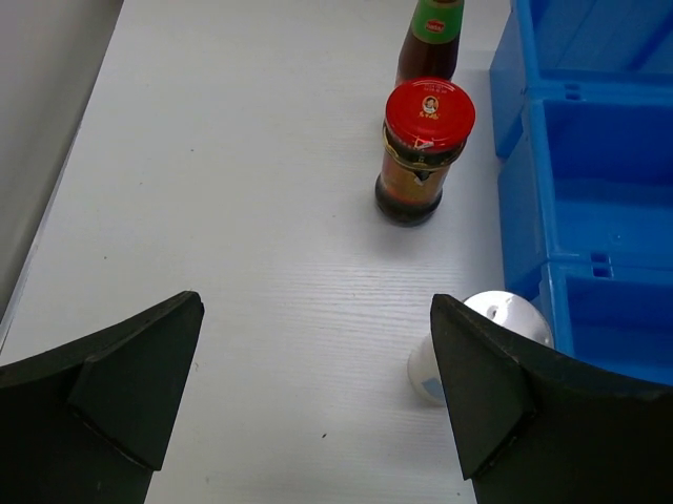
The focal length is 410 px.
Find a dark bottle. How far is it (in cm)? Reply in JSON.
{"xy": [428, 55], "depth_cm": 34.8}
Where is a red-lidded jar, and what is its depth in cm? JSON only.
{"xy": [431, 114], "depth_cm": 29.9}
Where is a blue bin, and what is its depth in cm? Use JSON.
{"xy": [580, 49], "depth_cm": 45.4}
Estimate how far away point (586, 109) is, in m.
0.335
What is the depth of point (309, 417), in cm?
35.4
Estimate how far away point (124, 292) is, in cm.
40.1
